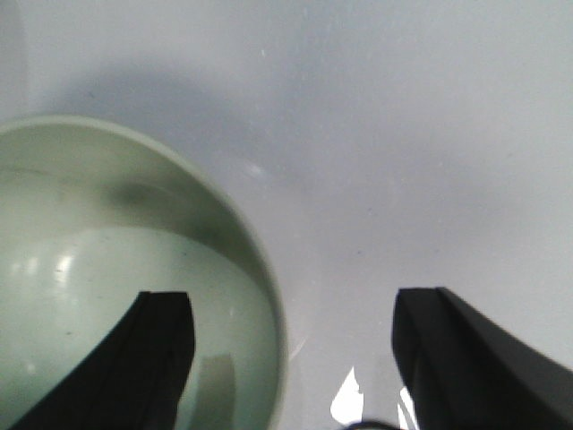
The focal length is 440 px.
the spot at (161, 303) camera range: 101 mm
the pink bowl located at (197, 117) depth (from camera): no pink bowl in this image
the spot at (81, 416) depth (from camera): 70 mm
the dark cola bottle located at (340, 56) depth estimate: dark cola bottle not found
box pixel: not in frame
